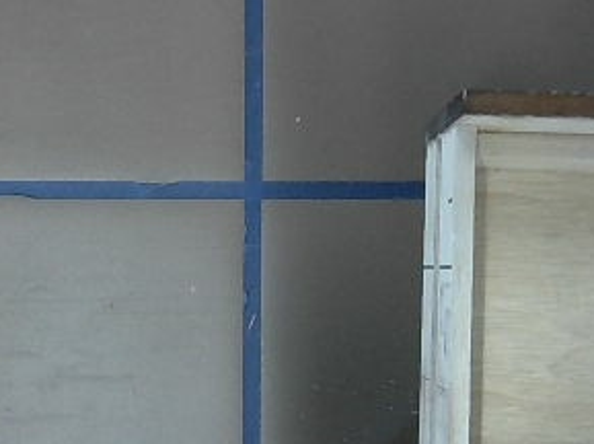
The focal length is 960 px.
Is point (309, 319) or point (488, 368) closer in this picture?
point (488, 368)

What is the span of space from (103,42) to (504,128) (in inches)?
9.41

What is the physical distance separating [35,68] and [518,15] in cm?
26.2

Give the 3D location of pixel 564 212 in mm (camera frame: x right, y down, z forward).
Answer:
(117, -4, 428)

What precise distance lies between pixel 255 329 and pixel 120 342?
0.076m

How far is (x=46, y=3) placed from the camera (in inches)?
20.28

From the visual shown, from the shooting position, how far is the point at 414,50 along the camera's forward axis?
52.7 centimetres

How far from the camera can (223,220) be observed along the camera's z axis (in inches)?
20.81

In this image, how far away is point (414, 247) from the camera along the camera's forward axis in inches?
21.06

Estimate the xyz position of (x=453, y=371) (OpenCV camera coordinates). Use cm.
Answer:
(6.4, 6.2, 39.7)

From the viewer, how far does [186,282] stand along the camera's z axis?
1.739ft

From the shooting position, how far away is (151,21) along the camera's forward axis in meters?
0.519

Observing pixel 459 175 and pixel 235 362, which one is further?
pixel 235 362

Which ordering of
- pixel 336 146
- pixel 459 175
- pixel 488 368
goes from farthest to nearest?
pixel 336 146, pixel 488 368, pixel 459 175

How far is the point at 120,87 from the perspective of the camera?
0.520 metres

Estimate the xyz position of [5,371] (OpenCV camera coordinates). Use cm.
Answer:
(-16.3, 8.3, 52.9)

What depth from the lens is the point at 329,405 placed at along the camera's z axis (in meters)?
0.539

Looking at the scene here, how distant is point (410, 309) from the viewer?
0.537 m

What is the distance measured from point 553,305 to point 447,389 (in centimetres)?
6.5

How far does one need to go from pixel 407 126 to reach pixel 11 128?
0.708ft

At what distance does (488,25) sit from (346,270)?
0.502 feet

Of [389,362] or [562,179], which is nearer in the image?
[562,179]

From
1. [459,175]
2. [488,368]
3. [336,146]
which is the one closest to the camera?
[459,175]
